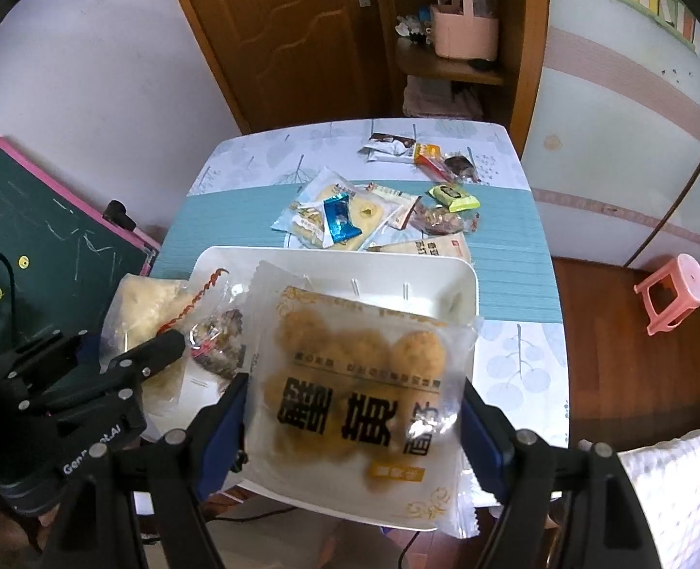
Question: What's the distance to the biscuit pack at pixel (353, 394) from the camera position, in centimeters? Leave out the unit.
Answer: 9.5

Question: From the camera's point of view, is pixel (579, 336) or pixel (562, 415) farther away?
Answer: pixel (579, 336)

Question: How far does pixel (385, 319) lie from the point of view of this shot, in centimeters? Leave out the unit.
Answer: 11.4

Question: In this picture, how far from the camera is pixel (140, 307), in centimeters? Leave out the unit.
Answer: 14.5

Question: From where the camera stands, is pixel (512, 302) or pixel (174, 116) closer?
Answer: pixel (512, 302)

